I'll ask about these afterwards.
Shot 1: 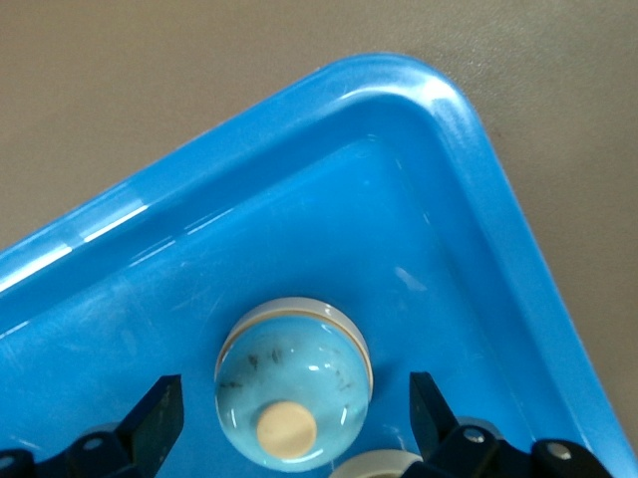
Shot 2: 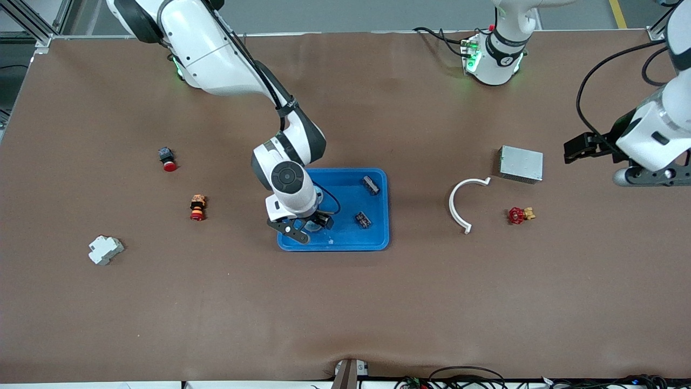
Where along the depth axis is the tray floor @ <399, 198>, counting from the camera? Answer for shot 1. 156 mm
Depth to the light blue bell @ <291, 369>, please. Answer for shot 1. 135 mm
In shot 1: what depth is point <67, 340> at 167 mm
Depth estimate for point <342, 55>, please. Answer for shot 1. 151 mm
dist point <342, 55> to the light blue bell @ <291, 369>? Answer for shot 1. 121 mm
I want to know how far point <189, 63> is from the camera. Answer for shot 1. 152 mm
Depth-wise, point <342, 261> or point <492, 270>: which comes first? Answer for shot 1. Point <492, 270>
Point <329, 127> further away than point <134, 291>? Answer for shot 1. No
